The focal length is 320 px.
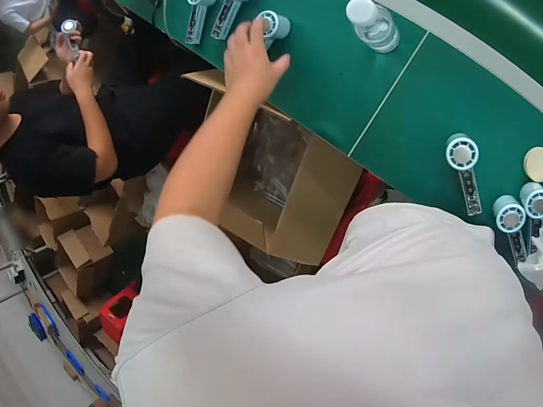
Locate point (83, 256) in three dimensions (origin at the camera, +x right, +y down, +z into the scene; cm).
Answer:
(-177.0, 52.3, 256.0)

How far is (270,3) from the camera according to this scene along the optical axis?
0.597 meters

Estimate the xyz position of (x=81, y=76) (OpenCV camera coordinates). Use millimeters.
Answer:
(-662, -390, 871)

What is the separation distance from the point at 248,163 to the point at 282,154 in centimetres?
16.8

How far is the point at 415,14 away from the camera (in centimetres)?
48.0

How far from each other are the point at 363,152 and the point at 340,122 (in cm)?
7.7

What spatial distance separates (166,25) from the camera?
2.445ft

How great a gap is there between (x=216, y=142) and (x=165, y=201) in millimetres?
106

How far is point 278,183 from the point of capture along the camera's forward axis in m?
1.314

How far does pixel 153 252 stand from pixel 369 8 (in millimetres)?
396

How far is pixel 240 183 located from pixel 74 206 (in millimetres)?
1562

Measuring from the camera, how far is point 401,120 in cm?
55.4

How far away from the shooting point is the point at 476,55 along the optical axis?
1.456 feet

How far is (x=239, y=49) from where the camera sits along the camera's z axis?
49.9cm

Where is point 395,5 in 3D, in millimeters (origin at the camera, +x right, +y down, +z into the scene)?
(226, -383, 494)

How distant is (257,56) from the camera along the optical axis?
1.610ft

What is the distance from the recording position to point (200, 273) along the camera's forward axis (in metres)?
0.273
